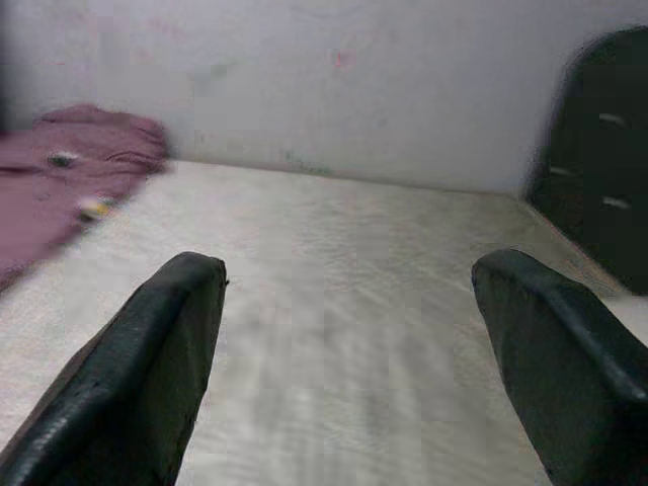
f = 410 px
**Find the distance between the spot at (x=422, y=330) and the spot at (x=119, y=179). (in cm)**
Around 89.2 cm, point to point.

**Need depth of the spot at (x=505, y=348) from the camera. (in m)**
It's about 0.091 m away.

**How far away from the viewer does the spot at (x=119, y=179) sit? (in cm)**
Roughly 112.3 cm.

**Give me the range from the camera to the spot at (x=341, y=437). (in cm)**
I'd estimate 53.7 cm.

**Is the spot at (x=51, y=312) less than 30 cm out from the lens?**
No

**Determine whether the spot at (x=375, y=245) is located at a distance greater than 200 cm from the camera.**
No

